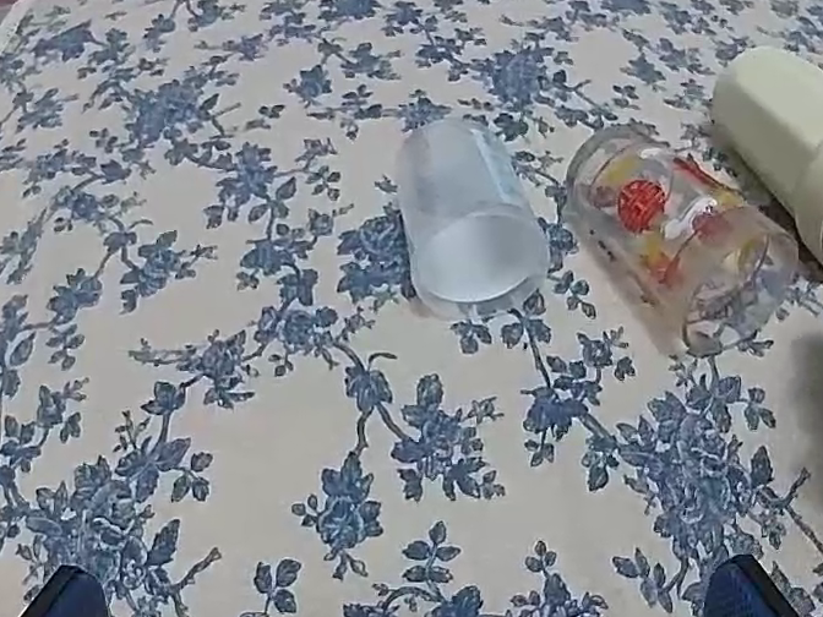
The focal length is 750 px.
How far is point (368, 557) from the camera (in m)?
0.255
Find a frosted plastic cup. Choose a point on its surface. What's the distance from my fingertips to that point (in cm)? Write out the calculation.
Where the fingertips would meet: at (407, 553), depth: about 13.1 cm
Frosted plastic cup: at (480, 257), depth: about 32.7 cm
Forward = object depth - fingertip depth = 32.7 - 13.1 = 19.6 cm
Right of the fingertips: about 3.2 cm
Down from the fingertips: about -7.8 cm
Straight-line distance = sqrt(forward^2 + right^2 + down^2) = sqrt(19.6^2 + 3.2^2 + (-7.8)^2) = 21.3 cm
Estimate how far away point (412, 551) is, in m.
0.258
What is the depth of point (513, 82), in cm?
47.3
